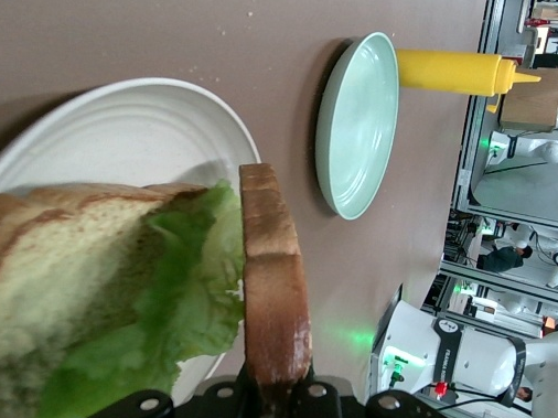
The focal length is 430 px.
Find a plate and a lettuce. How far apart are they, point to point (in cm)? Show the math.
Plate: at (356, 120), depth ≈ 48.7 cm
Lettuce: at (190, 308), depth ≈ 19.6 cm
Offset in the image plane ≈ 17.6 cm
Depth offset = 48.7 - 19.6 = 29.1 cm
Straight-line distance = √(offset in the image plane² + depth offset²) = √(17.6² + 29.1²) = 34.0 cm
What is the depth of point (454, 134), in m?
1.244
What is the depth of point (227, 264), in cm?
20.0
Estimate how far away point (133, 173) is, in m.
0.221
